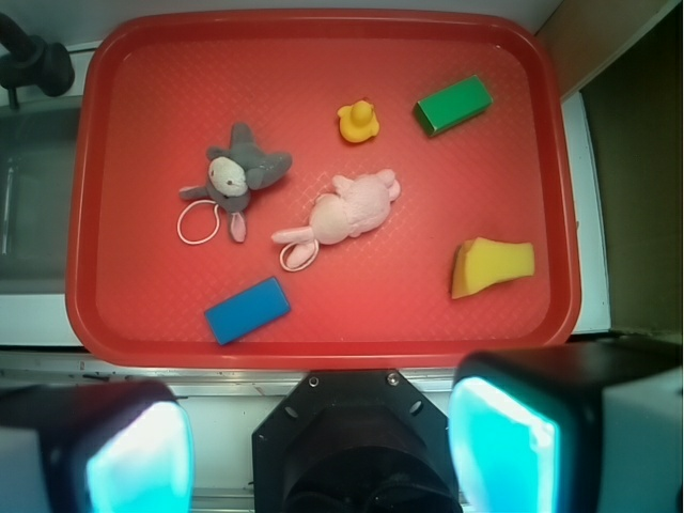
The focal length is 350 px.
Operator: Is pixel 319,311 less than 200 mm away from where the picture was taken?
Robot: No
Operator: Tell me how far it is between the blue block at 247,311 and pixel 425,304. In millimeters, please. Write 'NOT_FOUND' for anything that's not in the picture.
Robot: 138
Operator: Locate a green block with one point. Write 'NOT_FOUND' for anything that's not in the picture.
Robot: 454,106
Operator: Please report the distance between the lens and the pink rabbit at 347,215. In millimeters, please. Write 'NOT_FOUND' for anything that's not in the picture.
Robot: 254
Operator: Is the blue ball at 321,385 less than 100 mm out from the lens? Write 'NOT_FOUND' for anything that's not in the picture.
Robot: NOT_FOUND
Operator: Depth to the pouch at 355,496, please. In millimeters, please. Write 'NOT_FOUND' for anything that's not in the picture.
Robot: NOT_FOUND
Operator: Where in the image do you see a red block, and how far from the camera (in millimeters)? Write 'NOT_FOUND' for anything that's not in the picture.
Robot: NOT_FOUND
